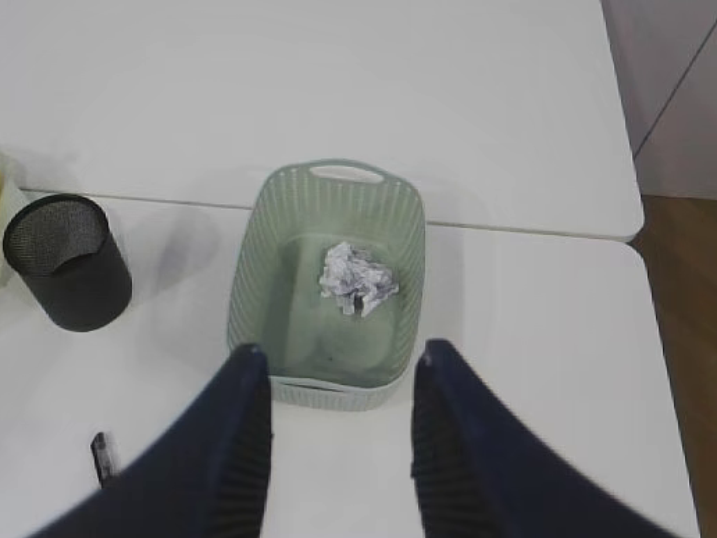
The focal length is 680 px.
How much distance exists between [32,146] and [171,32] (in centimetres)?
22.5

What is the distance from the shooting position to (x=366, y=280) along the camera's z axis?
604 millimetres

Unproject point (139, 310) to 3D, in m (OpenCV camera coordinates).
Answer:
(-0.205, 0.039, 0.642)

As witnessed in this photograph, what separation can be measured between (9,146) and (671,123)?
1210mm

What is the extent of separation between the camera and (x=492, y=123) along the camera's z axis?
2.551 ft

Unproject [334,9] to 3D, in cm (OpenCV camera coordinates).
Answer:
(-3.1, -33.7, 86.5)

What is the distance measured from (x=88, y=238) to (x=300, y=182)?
0.202m

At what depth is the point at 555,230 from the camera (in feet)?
2.321

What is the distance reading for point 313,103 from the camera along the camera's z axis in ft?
2.565

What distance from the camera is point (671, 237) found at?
59.76 inches

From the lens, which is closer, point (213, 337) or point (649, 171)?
point (213, 337)

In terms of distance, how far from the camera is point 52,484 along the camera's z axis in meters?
0.562

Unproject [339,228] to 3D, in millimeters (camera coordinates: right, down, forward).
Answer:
(-19, -40, 682)

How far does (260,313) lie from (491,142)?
334mm

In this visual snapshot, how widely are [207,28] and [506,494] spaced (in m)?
0.855

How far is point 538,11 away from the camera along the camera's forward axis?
34.48 inches

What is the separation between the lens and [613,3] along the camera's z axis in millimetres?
1142

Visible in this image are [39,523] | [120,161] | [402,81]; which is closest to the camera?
[39,523]

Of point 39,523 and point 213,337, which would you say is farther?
point 213,337

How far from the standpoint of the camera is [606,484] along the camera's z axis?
1.917ft

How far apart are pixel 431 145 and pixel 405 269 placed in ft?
0.603

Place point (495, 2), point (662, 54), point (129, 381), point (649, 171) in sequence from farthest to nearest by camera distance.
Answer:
point (649, 171)
point (662, 54)
point (495, 2)
point (129, 381)

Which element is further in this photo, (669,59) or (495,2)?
(669,59)
